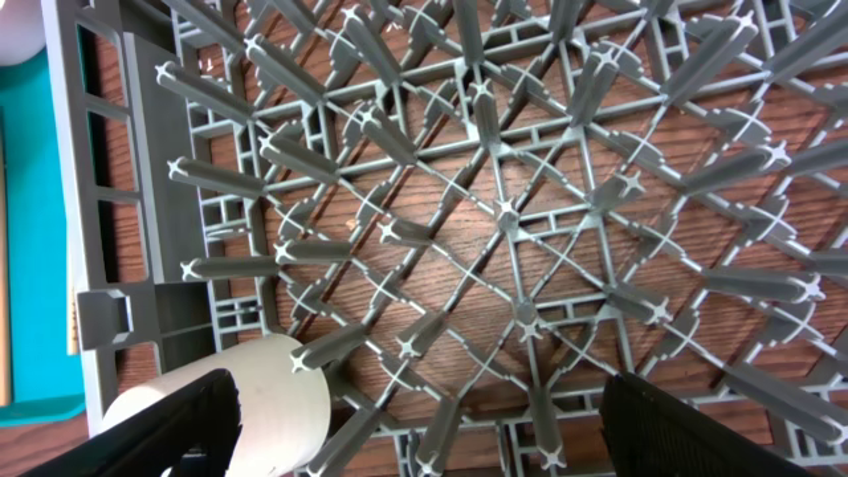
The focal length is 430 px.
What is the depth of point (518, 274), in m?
0.261
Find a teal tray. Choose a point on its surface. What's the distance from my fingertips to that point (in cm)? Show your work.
Where the fingertips would meet: at (419, 394), depth ≈ 9.5 cm
Teal tray: at (48, 396), depth ≈ 33.8 cm
Forward = object depth − fingertip depth = 33.8 − 9.5 = 24.3 cm
Right of the fingertips ≈ -29.5 cm
Down from the fingertips ≈ 9.3 cm
Total distance = √(forward² + right² + down²) = √(24.3² + (-29.5)² + 9.3²) = 39.3 cm
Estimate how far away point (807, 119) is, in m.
0.240
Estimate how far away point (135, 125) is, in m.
0.263
